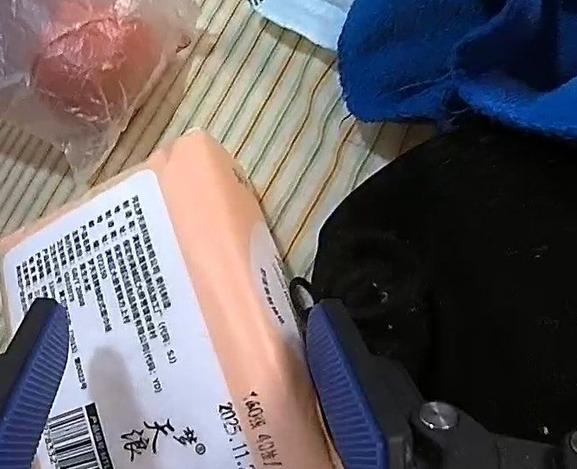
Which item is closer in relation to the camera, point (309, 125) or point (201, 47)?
point (309, 125)

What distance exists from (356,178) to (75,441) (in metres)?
0.12

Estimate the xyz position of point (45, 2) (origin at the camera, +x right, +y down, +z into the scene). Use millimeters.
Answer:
(-93, -90, 177)

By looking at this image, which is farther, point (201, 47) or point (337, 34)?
point (201, 47)

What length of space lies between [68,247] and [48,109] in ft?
0.21

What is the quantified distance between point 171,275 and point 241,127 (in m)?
0.08

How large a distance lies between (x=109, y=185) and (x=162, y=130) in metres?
0.06

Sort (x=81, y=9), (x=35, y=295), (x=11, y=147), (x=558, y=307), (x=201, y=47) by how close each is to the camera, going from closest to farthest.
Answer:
(x=558, y=307), (x=35, y=295), (x=81, y=9), (x=201, y=47), (x=11, y=147)

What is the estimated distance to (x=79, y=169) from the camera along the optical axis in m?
0.20

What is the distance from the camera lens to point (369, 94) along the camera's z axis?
0.16 m

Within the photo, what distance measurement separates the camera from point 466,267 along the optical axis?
0.12m

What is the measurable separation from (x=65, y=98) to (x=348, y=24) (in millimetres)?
104

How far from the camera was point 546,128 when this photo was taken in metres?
0.12

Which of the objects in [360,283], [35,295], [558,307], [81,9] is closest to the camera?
[558,307]

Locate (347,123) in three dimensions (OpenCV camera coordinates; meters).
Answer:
(0.021, -0.038, 0.181)

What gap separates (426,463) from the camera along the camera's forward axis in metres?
0.07

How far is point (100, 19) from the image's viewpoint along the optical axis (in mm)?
176

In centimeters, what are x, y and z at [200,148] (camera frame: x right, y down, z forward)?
(-2.5, -2.5, 15.0)

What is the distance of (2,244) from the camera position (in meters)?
0.16

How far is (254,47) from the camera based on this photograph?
0.20m

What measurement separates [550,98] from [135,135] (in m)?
0.16

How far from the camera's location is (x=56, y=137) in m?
0.19

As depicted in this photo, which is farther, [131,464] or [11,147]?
[11,147]
